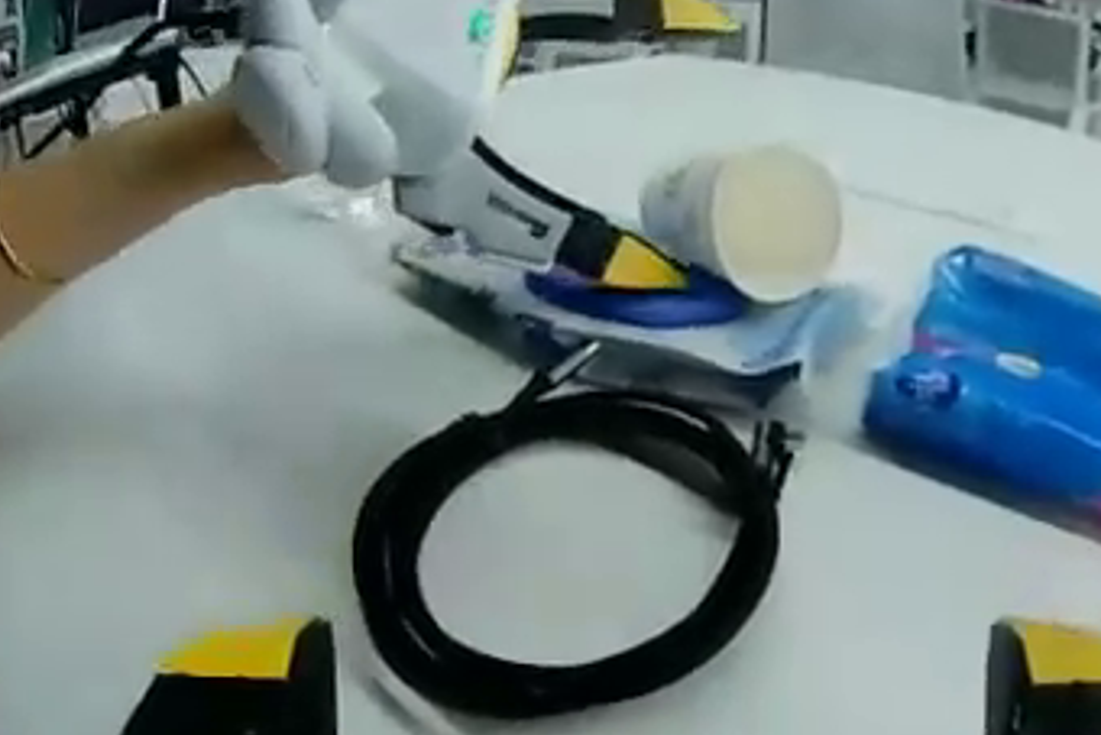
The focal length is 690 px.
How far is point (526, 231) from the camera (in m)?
0.252
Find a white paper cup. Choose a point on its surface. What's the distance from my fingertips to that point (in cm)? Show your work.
Where the fingertips would meet: at (705, 608), depth ≈ 12.8 cm
White paper cup: at (756, 218), depth ≈ 28.5 cm
Forward = object depth − fingertip depth = 28.5 − 12.8 = 15.7 cm
Right of the fingertips ≈ 3.4 cm
Down from the fingertips ≈ -10.1 cm
Distance = √(forward² + right² + down²) = √(15.7² + 3.4² + (-10.1)²) = 19.0 cm
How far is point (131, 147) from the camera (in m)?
0.192
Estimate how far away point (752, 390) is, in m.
0.240
